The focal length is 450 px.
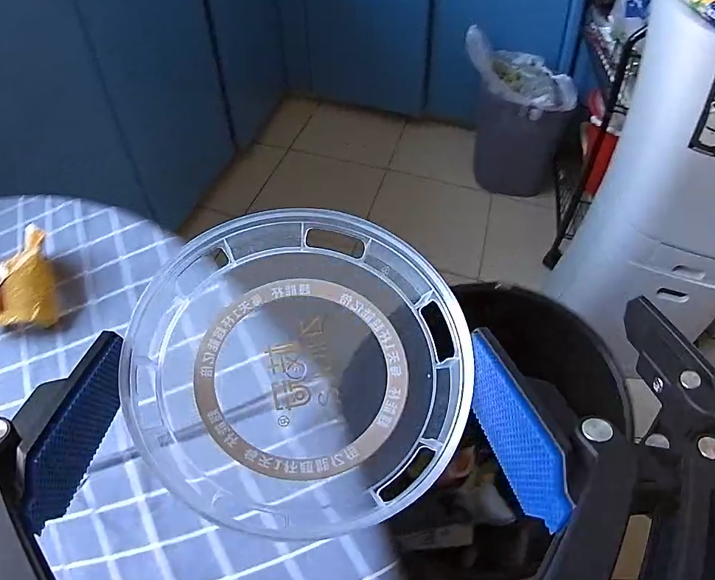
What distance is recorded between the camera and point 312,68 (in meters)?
1.302

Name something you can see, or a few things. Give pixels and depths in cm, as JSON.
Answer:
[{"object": "lid", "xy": [296, 374], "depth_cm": 11.7}]

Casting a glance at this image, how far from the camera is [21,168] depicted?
1.770 feet

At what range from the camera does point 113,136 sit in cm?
72.0

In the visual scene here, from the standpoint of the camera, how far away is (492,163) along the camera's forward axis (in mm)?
1132

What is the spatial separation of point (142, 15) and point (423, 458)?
882mm

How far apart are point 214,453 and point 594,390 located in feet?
1.065

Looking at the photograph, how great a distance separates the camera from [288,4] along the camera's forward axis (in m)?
1.131

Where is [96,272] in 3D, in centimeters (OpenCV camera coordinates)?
(-16.8, -0.7, 26.1)

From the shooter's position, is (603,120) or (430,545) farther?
(603,120)

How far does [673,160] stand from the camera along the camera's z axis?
0.489 metres

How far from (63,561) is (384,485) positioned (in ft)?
0.591

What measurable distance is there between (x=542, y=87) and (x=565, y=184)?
243 mm

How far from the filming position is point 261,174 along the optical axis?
1.210 m

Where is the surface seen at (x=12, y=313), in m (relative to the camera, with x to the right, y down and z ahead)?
(-0.204, 0.023, 0.218)

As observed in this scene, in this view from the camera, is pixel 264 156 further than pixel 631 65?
Yes

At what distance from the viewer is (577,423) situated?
0.265 feet

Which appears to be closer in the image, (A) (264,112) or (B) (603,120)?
(B) (603,120)
